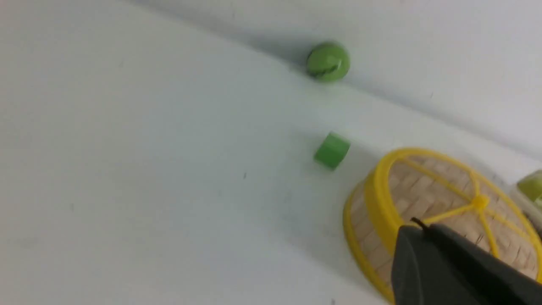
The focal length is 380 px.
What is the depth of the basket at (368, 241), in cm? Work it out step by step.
Actual size ~ 22.3 cm
Opposite edges: (344, 234), (520, 208)
Apparent size = sqrt((520 - 344)**2 + (234 - 208)**2) = 178 px
Depth = focal length * actual size / apparent size = 380 * 22.3 / 178 = 47.6 cm
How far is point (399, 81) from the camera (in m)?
0.736
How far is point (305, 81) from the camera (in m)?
0.760
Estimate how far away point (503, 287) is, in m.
0.086
